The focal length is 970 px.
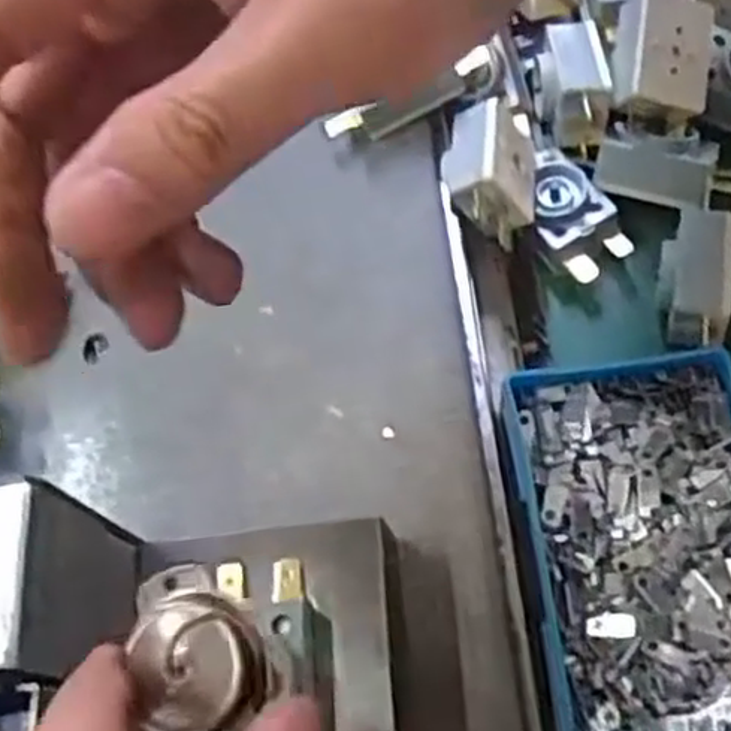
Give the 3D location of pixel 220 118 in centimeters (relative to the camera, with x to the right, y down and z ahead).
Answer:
(-2.3, -4.0, 15.7)

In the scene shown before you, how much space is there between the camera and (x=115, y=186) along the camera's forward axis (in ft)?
0.52

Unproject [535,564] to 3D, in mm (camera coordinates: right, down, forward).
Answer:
(49, 57, 280)

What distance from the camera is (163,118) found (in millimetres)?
157

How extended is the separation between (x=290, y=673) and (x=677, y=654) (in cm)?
11.0

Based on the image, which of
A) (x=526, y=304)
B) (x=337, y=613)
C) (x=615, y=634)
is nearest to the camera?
(x=337, y=613)

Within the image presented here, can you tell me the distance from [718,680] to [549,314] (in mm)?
133

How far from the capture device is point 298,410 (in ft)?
0.99

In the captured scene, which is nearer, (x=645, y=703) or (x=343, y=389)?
(x=645, y=703)

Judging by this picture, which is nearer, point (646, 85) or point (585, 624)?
point (585, 624)

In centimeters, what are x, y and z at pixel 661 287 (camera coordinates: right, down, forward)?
(9.8, -2.6, 31.7)

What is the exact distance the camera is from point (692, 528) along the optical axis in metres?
0.28

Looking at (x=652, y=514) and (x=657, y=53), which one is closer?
(x=652, y=514)

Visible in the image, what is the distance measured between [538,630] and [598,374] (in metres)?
0.08

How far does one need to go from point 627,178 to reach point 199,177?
206 mm

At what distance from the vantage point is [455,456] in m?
0.29

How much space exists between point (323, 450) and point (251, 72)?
158mm

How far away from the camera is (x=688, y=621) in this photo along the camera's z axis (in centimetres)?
27.2

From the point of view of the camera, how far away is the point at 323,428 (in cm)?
29.8

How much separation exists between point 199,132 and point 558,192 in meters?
0.20

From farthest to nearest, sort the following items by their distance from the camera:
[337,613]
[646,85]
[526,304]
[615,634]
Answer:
[526,304], [646,85], [615,634], [337,613]

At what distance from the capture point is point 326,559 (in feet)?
0.83

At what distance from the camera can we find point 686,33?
0.32 metres
